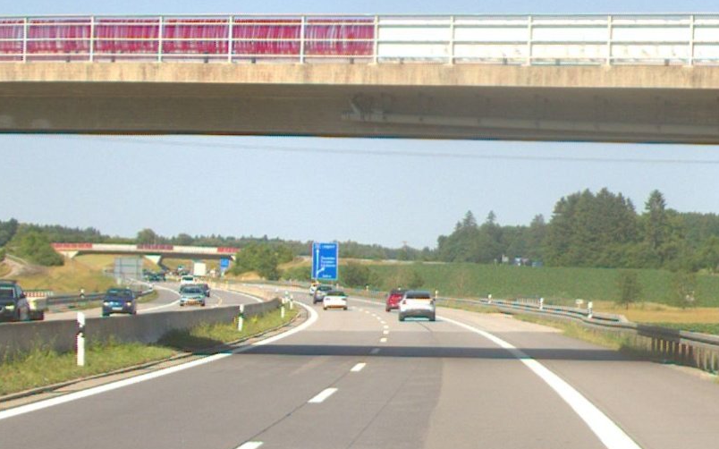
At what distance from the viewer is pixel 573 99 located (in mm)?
67339

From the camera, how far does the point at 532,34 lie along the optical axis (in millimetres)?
65859

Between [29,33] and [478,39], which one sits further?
[29,33]

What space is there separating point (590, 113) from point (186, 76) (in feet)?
32.3

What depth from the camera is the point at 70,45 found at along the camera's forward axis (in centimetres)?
7302

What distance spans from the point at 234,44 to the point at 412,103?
4398 millimetres

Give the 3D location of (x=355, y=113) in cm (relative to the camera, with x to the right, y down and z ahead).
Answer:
(-10, -254, 7069)

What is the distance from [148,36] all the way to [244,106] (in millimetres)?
2776

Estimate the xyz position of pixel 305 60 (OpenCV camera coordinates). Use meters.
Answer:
(-1.40, -4.23, 80.01)

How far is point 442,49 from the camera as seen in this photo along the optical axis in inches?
2648

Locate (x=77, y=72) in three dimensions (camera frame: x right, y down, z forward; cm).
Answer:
(-660, -351, 7242)

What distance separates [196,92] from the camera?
73.2 m

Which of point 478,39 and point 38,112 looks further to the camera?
point 38,112

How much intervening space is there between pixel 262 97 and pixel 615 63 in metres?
9.07

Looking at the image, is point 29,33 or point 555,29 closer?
point 555,29

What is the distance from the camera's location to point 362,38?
68.7m

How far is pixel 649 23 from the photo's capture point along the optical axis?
64.3 m

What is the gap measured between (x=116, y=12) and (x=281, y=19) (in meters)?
4.58

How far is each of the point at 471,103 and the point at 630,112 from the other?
13.5 ft

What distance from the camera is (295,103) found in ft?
235

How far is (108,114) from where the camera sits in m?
74.5
